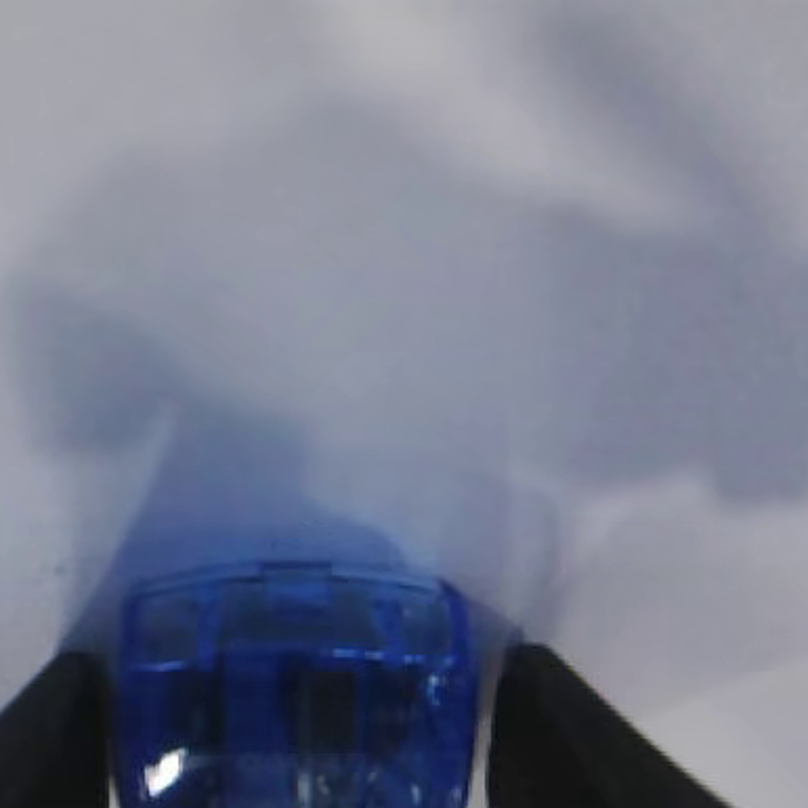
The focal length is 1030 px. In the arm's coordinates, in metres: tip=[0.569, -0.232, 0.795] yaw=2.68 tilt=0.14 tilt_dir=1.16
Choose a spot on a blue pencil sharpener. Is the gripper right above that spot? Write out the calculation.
Blue pencil sharpener: pixel (294, 739)
Where the gripper would land: (292, 679)
Error right in the picture: about 0.000 m
Error up in the picture: about 0.010 m, after correcting for the viewing angle (in raw pixels, the point is below the landing spot)
Picture right, in the arm's axes = (cos(yaw), sin(yaw)) = (cos(2.68), sin(2.68)) = (-0.895, 0.445)
Picture up, in the arm's axes = (-sin(yaw), cos(yaw)) = (-0.445, -0.895)
Move = error right * picture right + error up * picture up = 0.000 * (-0.895, 0.445) + 0.010 * (-0.445, -0.895) = (-0.004, -0.009) m
Target = tip + move = (0.569, -0.232) + (-0.004, -0.009) = (0.565, -0.241) m
Distance to move = sqrt((-0.004)^2 + (-0.009)^2) = 0.010 m
Lined up (within 0.02 m)? 0.010 < 0.02, so yes
